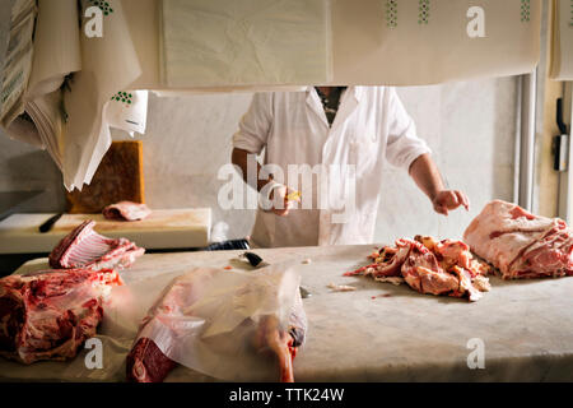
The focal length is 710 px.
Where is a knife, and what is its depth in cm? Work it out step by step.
Pixel: (261, 264)
Edges: (242, 254), (310, 296)
Span in pixels = √((310 − 242)² + (296 − 254)²) = 80 px
True span ≈ 23.2 cm
Distance = focal length × true span ÷ span in pixels = 710 × 23.2 ÷ 80 = 205.9 cm
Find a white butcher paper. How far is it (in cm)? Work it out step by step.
Pixel: (209, 319)
Edges: (105, 321), (303, 316)
Span in pixels = √((303 − 105)² + (321 − 316)²) = 198 px
True span ≈ 43.3 cm
Distance = focal length × true span ÷ span in pixels = 710 × 43.3 ÷ 198 = 155.3 cm
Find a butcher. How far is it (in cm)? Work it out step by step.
Pixel: (334, 161)
Edges: (237, 168), (431, 156)
Span in pixels = √((431 − 237)² + (168 − 156)²) = 194 px
True span ≈ 70.5 cm
Distance = focal length × true span ÷ span in pixels = 710 × 70.5 ÷ 194 = 258.0 cm
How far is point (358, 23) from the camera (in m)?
1.43
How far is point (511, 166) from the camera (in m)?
3.51
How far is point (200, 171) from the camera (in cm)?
334.4
